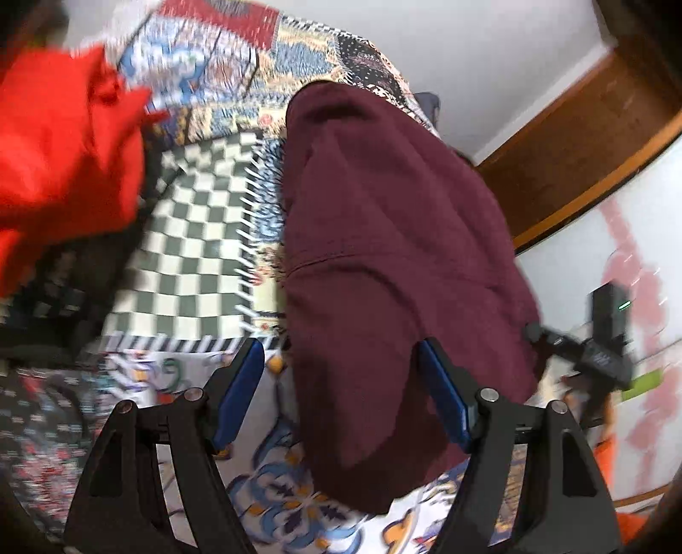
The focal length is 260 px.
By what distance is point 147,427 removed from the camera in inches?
2.14

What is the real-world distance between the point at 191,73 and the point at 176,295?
12.75 inches

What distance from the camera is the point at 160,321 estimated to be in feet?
0.415

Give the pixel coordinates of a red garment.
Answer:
(64, 141)

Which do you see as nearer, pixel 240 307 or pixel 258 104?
pixel 240 307

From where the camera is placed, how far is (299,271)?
0.426ft

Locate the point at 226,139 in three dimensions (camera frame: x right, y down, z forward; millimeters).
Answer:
(-104, -123, 199)

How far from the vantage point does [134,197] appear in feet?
0.330

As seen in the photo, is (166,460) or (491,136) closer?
(166,460)

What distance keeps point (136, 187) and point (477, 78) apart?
1.830 metres

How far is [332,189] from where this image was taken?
14.2 centimetres

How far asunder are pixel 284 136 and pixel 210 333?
0.588 ft

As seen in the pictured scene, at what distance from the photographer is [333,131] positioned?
156 millimetres

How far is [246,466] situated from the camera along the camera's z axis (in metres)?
0.106

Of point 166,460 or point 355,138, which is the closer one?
point 166,460

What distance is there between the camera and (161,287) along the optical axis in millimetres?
135

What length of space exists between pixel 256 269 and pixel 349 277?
0.259 feet

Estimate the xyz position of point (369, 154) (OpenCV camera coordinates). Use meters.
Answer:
(0.017, -0.076, 0.151)
